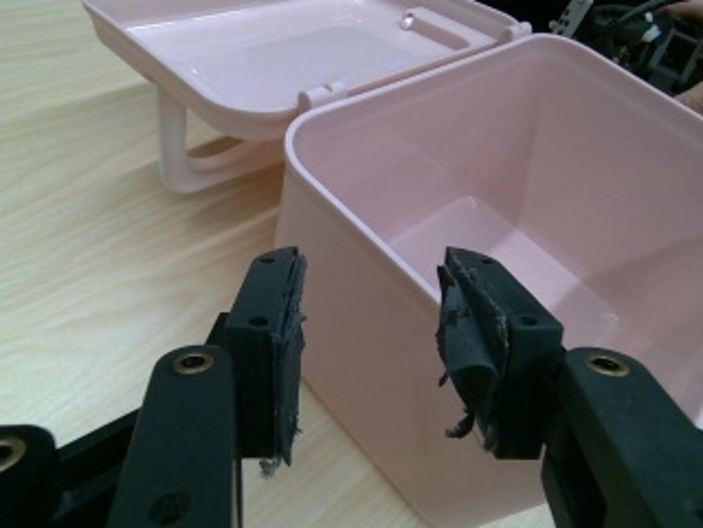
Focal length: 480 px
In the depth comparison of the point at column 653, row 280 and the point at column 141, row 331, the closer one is the point at column 141, row 331.
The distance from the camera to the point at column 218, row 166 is twenty-nine centimetres.
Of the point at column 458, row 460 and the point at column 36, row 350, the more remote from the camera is the point at column 36, row 350.
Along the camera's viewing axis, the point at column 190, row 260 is twenty-eight centimetres out.
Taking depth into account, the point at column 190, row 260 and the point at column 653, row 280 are twenty-eight centimetres apart.
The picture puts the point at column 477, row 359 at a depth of eight centimetres.
